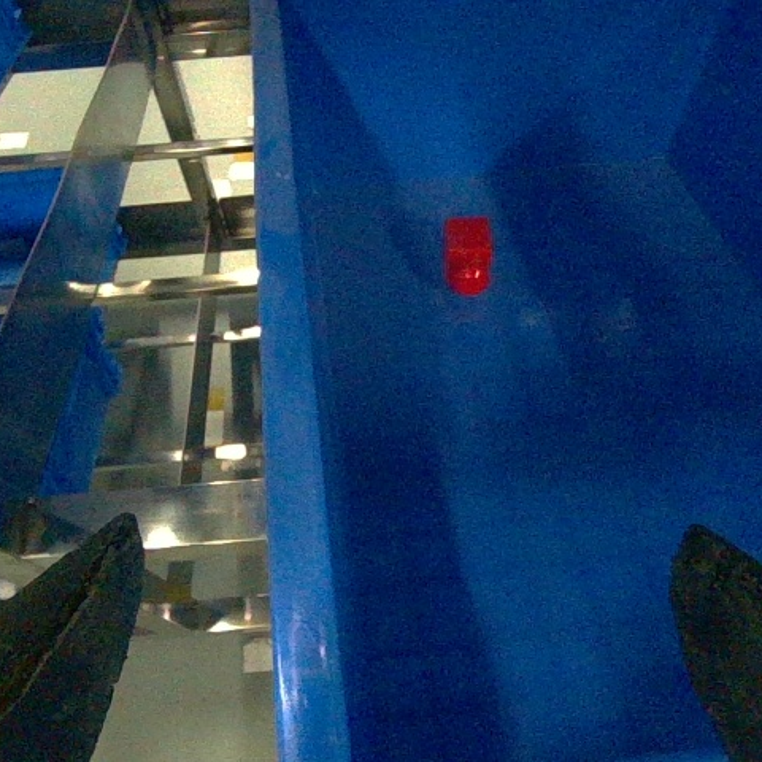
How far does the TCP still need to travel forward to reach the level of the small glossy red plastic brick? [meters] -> 0.382 metres.
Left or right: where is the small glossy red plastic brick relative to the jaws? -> Right.
